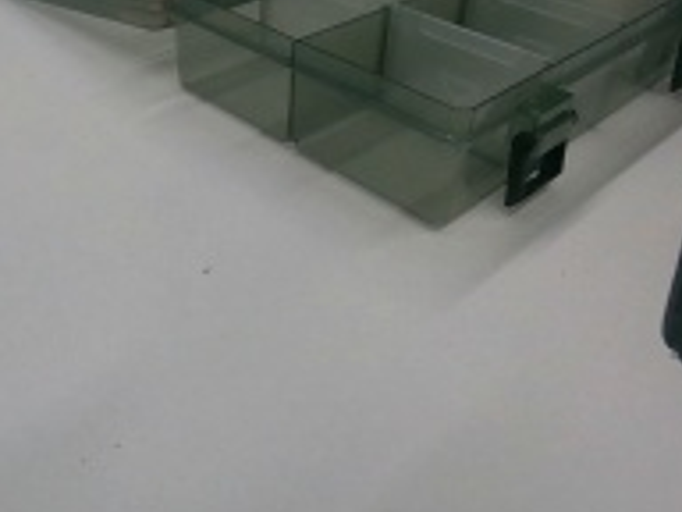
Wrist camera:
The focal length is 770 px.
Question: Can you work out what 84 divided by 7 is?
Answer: 84 divided by 7 is 12.

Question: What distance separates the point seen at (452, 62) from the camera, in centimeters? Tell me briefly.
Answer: Roughly 26.3 centimetres from the viewpoint.

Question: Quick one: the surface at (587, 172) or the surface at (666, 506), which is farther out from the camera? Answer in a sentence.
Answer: The more distant is the surface at (587, 172).

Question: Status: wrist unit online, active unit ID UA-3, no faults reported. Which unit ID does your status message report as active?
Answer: The active unit ID is UA-3.

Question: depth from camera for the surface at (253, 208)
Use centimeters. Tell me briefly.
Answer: Approximately 24.2 centimetres.

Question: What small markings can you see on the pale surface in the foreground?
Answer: A few tiny dark specks

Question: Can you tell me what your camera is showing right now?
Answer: A translucent greenish-grey plastic box with dividers and a dark latch sits on a white surface, with parts of other objects at the edges of the view.

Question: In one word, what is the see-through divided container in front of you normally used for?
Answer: Storage

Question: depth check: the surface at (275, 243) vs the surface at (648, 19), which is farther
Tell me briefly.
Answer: Looks like the surface at (648, 19).

